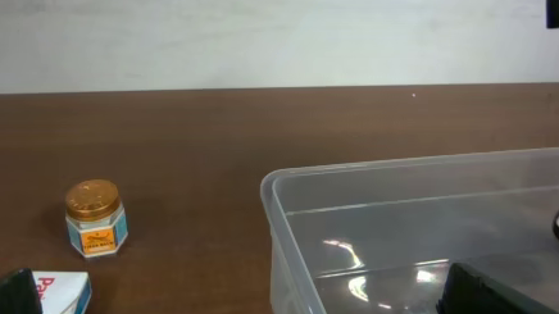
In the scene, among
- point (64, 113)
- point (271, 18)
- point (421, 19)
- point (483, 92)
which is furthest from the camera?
point (483, 92)

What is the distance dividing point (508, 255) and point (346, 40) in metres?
0.38

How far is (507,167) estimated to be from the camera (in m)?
0.31

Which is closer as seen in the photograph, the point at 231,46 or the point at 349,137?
the point at 349,137

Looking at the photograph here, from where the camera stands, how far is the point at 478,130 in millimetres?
570

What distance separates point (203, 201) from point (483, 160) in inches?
9.24

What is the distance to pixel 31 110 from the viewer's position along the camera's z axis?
1.689 ft

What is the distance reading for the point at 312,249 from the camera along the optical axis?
30.2 cm

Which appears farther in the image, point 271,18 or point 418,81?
point 418,81

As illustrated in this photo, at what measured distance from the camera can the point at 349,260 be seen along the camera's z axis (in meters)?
0.32

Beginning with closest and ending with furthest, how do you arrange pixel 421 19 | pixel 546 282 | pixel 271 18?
pixel 546 282 < pixel 271 18 < pixel 421 19

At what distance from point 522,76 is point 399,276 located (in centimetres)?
56.6

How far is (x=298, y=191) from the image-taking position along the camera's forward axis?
0.27 meters

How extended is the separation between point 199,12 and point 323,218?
388 mm

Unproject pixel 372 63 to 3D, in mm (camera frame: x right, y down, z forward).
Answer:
(144, -147, 659)

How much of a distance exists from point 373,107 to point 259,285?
36.9 cm

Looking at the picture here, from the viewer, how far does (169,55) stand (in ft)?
1.90

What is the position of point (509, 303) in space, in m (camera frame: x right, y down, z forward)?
(0.040, 0.026, 0.078)

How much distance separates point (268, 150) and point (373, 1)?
0.29 meters

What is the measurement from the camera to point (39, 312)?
9.4 centimetres

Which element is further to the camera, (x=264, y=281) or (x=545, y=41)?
(x=545, y=41)

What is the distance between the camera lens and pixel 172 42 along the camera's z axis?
572 mm

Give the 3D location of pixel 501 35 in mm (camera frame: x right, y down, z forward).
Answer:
(355, -196, 687)
